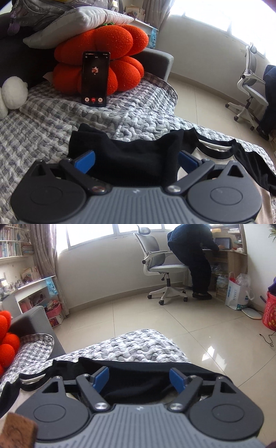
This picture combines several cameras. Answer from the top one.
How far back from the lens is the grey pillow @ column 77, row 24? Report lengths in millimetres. Roughly 250 mm from the viewpoint.
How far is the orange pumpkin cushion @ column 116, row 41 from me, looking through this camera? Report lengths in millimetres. It's roughly 314 mm from the lens.
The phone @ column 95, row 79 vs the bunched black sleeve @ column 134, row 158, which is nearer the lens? The bunched black sleeve, I think.
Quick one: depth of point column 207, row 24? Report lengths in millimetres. Somewhere near 1292 mm.
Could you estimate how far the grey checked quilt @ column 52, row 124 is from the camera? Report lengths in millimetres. Roughly 280 mm.
